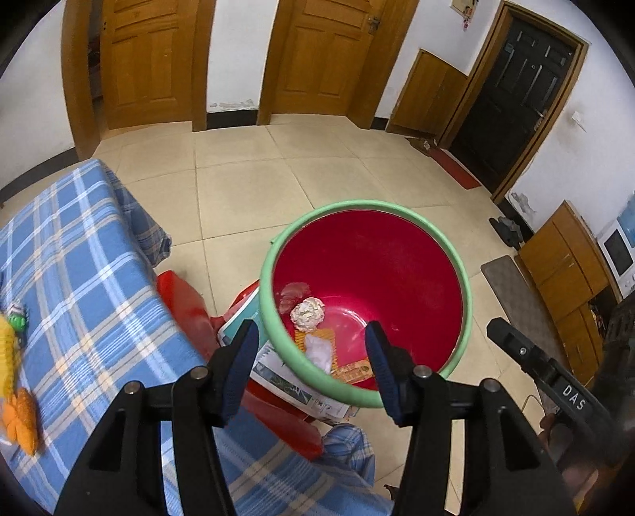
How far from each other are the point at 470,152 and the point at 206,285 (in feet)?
8.67

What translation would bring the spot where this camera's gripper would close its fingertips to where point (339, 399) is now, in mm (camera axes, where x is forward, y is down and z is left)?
(44, 75, -20)

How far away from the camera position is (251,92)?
50.28 inches

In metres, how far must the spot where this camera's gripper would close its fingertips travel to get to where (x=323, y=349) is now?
0.30

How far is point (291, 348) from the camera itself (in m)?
0.19

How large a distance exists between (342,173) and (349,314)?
1059 millimetres

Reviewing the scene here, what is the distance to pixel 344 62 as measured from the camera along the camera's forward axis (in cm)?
147.2

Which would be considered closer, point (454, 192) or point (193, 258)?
point (193, 258)

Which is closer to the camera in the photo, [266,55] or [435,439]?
[435,439]

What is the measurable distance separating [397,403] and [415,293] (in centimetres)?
31.5

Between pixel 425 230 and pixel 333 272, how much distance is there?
0.570 ft

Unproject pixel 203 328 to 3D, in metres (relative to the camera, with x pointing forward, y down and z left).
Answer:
(0.301, 0.089, 0.152)

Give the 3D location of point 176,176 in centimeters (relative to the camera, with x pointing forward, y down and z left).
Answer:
(103.8, -43.4, 69.4)

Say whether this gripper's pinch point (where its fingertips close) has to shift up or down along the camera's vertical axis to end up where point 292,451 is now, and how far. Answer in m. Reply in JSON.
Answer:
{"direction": "down", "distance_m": 0.089}

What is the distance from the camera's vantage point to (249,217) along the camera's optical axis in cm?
98.2

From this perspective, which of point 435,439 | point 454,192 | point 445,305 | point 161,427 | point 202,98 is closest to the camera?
point 435,439

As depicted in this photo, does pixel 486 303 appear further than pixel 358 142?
No

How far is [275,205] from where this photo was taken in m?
1.06

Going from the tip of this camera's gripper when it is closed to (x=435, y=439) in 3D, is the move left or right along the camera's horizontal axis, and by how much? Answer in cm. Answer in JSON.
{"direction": "right", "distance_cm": 3.2}

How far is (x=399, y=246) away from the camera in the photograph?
33.9 cm

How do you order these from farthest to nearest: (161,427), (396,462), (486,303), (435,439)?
(486,303)
(396,462)
(161,427)
(435,439)

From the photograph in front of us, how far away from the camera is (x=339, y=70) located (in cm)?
153.2

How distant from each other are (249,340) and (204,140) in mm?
1553

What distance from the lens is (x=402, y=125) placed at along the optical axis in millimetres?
1942

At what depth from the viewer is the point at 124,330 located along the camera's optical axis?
0.456ft

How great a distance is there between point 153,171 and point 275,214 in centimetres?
74.1

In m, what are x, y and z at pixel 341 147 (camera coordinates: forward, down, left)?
(1.533, -0.785, -0.187)
